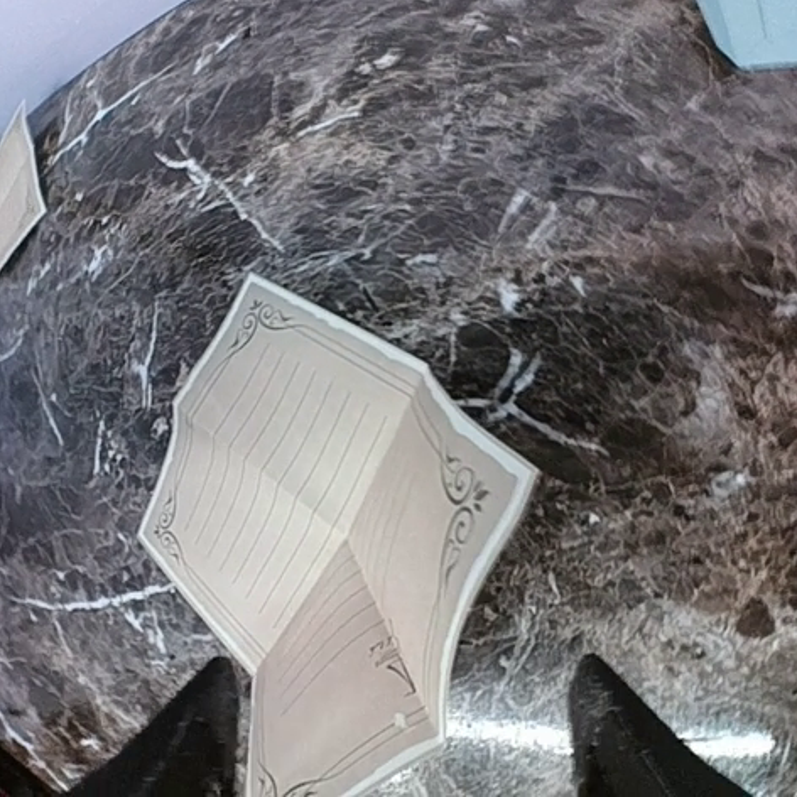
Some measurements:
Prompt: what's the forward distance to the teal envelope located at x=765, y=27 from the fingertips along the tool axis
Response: 0.189 metres more.

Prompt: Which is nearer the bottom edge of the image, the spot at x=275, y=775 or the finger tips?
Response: The spot at x=275, y=775 is nearer the bottom of the image than the finger tips.

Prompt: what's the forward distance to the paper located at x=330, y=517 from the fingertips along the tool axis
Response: 0.158 metres more.

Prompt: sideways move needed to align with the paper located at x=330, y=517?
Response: From here, 0.036 metres left.

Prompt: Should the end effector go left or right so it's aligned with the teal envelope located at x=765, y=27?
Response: The answer is right.

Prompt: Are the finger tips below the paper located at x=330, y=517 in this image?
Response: Yes.

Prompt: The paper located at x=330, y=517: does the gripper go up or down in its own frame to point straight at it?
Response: The gripper should go down.

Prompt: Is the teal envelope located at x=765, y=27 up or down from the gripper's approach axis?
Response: You'd move up.

